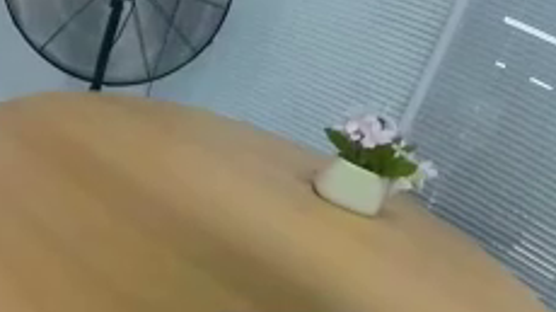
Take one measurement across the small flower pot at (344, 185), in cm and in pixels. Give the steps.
Real span ≈ 12.3 cm
Opposite edges: (320, 172), (383, 203)
Span in pixels = √((383 − 320)² + (203 − 172)²) = 70 px
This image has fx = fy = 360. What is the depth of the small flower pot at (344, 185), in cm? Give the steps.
Distance = focal length × real span ÷ span in pixels = 360 × 12.3 ÷ 70 = 63.3 cm
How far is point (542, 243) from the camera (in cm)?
92.7
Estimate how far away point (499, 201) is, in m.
0.974
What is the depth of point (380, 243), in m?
0.547
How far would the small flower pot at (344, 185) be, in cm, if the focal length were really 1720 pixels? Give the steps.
Distance = focal length × real span ÷ span in pixels = 1720 × 12.3 ÷ 70 = 302.2 cm
